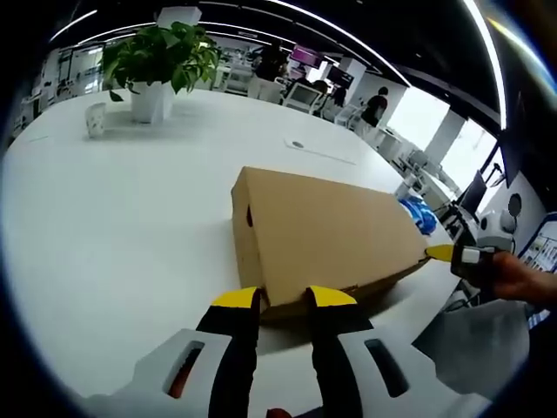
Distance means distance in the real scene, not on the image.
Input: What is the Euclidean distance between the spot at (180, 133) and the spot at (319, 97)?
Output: Best guess: 2.72 meters.
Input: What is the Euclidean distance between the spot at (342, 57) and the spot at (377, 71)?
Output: Best guess: 1.43 meters.
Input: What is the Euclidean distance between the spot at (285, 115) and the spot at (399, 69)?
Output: Best guess: 5.83 meters.
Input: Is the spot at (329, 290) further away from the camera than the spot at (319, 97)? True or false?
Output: False.
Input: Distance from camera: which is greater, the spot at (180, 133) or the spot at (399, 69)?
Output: Farther: the spot at (399, 69)
